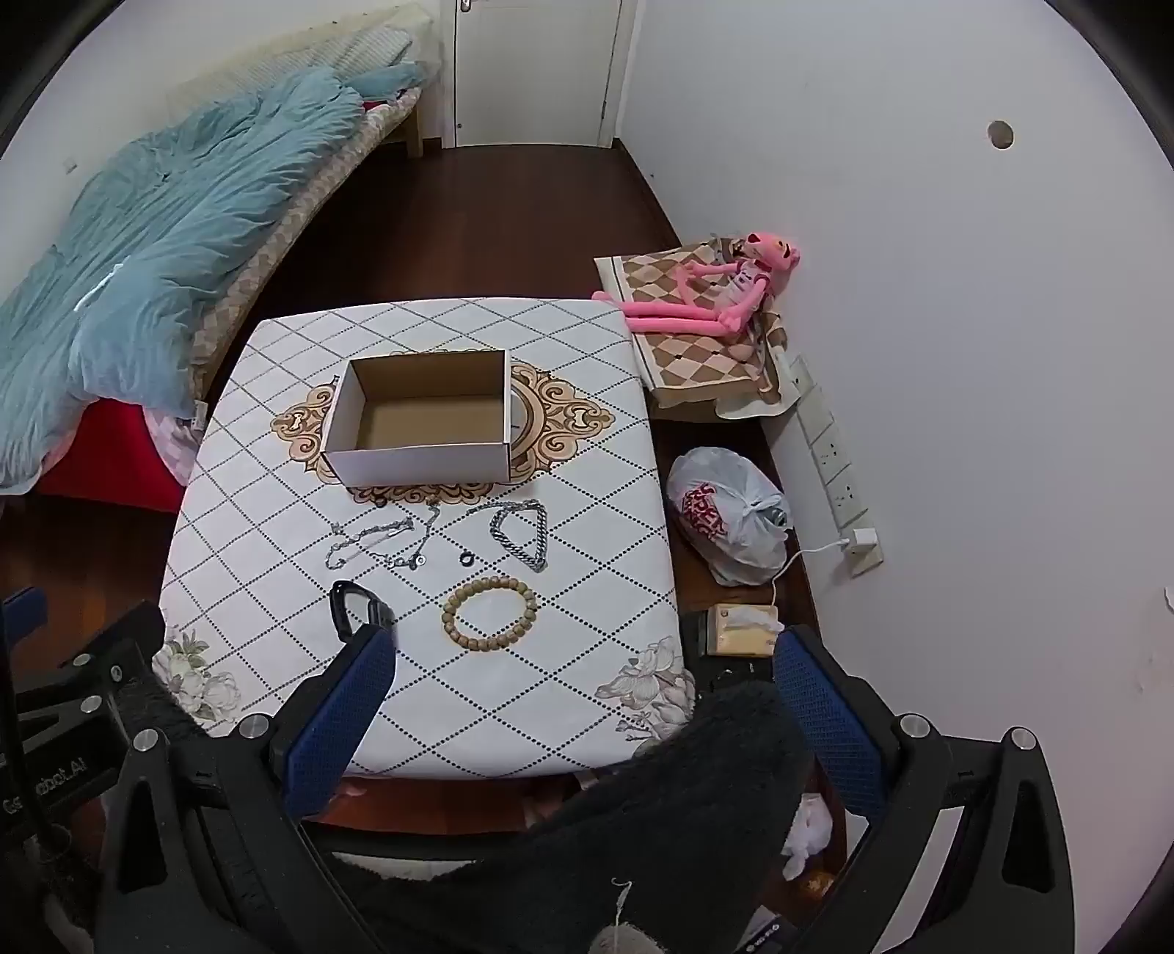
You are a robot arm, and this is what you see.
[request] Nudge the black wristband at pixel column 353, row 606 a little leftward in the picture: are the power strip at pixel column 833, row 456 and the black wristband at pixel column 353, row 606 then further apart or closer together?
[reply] Further apart
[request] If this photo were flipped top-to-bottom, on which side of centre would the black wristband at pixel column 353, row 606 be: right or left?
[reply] Left
